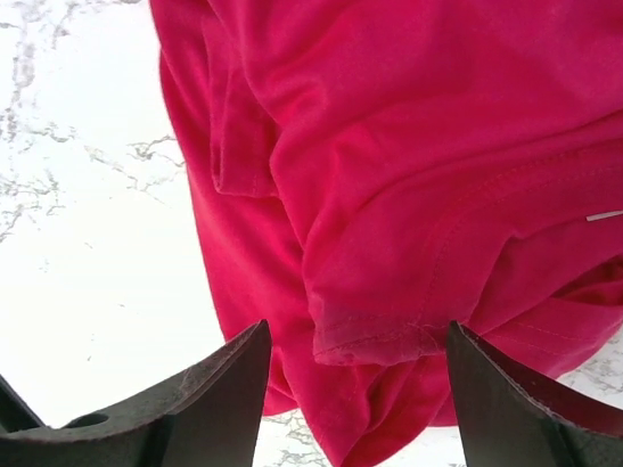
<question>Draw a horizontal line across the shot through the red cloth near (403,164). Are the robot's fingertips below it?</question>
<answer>yes</answer>
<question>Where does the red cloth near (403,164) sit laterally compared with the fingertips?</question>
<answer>right 1.7 cm</answer>
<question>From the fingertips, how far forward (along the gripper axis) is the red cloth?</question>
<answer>5.1 cm</answer>
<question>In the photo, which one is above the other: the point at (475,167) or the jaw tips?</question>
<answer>the point at (475,167)</answer>
